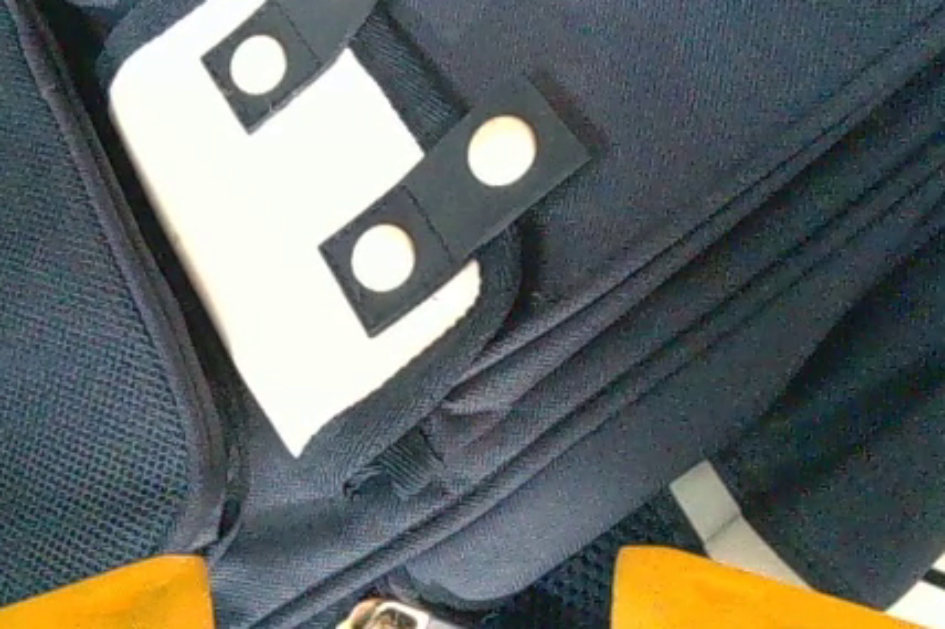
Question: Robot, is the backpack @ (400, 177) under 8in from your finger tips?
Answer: yep

